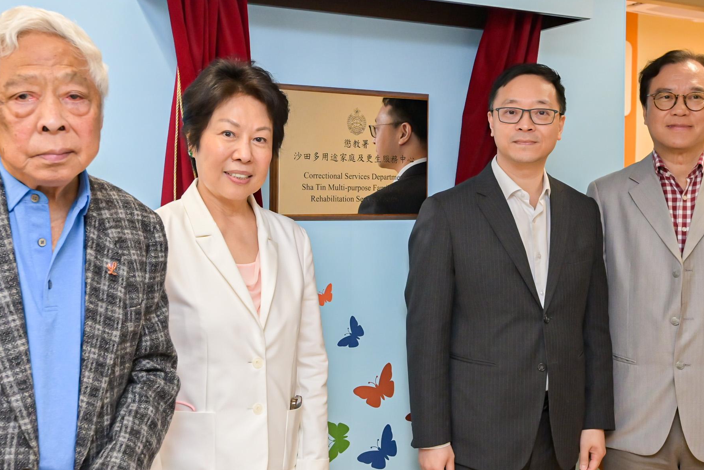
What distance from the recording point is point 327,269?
94.8 inches

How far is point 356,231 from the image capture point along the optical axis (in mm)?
2454

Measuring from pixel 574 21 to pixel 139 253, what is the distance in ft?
5.94

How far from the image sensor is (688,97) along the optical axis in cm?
229

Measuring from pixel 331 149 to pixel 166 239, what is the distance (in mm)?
958

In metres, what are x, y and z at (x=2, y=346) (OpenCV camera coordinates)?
(-0.54, 0.17, 1.19)

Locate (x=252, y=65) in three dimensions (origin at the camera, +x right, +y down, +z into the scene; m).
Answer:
(-0.24, -0.41, 1.84)

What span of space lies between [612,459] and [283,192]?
1.29 m

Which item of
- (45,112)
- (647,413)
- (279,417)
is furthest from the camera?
(647,413)

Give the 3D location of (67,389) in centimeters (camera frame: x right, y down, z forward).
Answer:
(-46, 25, 127)

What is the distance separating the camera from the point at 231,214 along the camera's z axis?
1886 mm

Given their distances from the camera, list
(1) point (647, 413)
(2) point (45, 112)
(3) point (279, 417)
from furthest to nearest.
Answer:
1. (1) point (647, 413)
2. (3) point (279, 417)
3. (2) point (45, 112)

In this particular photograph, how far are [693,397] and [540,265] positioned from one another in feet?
1.96

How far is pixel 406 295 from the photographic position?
2.27 m

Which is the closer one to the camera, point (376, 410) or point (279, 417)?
point (279, 417)

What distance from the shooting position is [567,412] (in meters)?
2.18

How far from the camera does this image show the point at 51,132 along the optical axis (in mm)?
1257

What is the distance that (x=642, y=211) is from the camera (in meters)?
2.32

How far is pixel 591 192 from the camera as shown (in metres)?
2.50

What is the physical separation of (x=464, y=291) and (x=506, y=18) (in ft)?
3.17

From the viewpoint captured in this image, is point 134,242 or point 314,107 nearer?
point 134,242

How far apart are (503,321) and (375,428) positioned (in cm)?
64

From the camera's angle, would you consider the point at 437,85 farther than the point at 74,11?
Yes
